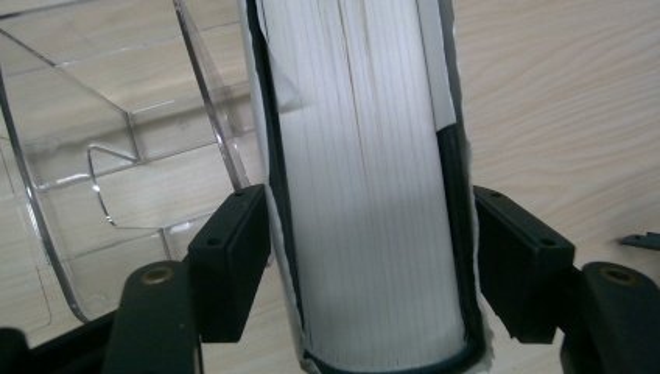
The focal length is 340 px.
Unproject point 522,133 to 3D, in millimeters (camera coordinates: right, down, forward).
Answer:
(177, -50, 310)

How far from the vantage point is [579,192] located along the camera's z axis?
0.314 meters

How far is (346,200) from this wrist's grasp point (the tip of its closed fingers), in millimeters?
15

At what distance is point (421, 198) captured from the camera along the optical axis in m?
0.101

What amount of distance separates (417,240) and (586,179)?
0.304m

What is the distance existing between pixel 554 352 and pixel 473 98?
23.9cm

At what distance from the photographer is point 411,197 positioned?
0.331 feet

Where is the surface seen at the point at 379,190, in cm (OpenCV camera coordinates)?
(1.4, 0.1, 10.0)

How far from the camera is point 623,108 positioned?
1.073ft

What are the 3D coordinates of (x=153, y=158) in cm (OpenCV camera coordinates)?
(-14.1, -2.3, 26.9)

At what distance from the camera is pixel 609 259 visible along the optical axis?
1.026ft

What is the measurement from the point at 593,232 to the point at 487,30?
0.700 feet

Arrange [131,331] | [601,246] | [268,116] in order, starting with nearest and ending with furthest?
[131,331] → [268,116] → [601,246]

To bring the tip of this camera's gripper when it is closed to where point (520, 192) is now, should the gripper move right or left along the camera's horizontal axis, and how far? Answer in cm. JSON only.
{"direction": "right", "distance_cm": 16.3}

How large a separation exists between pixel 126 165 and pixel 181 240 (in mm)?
73

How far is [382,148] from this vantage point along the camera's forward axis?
3.95 inches

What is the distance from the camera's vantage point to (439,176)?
10.2 cm

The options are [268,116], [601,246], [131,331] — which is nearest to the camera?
[131,331]

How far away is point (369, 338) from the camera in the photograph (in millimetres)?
100

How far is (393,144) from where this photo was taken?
0.330ft

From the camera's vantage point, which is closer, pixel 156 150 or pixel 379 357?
pixel 379 357

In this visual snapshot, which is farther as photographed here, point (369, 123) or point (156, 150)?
point (156, 150)

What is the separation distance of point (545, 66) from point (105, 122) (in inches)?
15.45

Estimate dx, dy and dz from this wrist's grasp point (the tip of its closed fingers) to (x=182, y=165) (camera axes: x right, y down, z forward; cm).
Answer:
(-12.8, -2.5, 15.8)

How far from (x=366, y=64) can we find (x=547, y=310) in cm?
7.8

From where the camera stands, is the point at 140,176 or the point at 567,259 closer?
the point at 567,259

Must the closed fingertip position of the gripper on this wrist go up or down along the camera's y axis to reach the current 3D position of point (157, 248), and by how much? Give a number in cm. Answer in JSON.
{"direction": "down", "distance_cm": 4.1}
